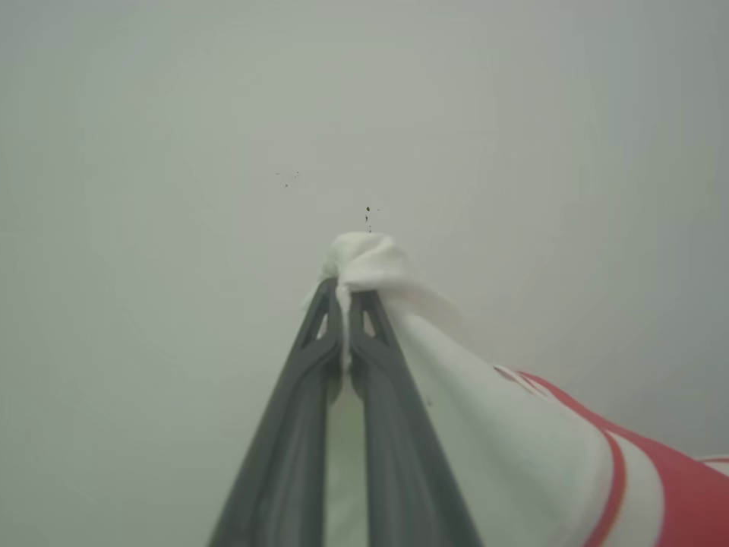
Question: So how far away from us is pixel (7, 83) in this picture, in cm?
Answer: Estimated at 35.4 centimeters.

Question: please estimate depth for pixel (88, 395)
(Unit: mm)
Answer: Looks like 367 millimeters.

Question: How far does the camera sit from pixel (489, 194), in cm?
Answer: 41.7 centimeters or so.

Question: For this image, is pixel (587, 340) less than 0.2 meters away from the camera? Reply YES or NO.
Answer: NO

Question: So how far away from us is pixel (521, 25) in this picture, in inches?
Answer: Depth: 16.6 inches.

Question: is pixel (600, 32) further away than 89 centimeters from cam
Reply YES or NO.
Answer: NO

